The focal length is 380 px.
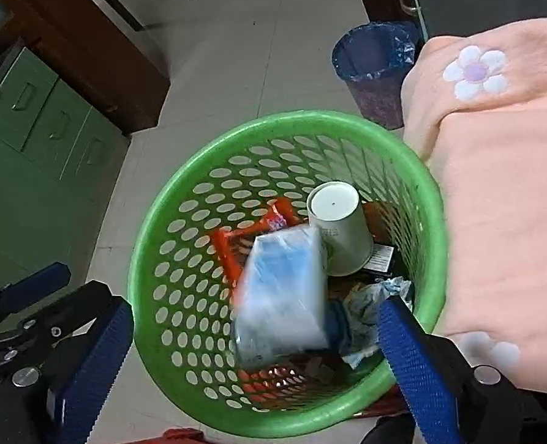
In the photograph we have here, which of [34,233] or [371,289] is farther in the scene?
[34,233]

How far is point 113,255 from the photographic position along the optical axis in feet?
4.601

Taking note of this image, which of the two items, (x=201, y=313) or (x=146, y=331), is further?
(x=201, y=313)

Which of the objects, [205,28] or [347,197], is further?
[205,28]

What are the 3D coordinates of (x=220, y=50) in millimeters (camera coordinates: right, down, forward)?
(-253, -841, 1700)

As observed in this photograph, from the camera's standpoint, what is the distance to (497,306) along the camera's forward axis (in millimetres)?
165

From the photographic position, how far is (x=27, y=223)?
117.4cm

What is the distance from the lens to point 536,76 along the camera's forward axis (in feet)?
0.610

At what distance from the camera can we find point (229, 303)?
42.4 cm

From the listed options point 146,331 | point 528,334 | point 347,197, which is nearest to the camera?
point 528,334

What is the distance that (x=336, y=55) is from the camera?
3.324 ft

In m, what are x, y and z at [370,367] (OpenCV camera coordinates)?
(0.094, 0.140, 0.335)

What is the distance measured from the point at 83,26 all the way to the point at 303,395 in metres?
1.524

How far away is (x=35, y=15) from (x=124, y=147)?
751mm

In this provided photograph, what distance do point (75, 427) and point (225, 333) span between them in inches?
13.13

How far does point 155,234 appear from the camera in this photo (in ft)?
1.133

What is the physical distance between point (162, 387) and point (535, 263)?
0.876 feet

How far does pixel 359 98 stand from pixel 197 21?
4.611 ft

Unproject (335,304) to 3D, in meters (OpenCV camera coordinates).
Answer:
(0.060, 0.078, 0.349)

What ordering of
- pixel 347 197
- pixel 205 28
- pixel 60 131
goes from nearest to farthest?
pixel 347 197, pixel 60 131, pixel 205 28

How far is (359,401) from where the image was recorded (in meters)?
0.207

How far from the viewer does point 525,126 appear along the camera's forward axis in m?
0.189

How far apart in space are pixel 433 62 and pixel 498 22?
90 millimetres
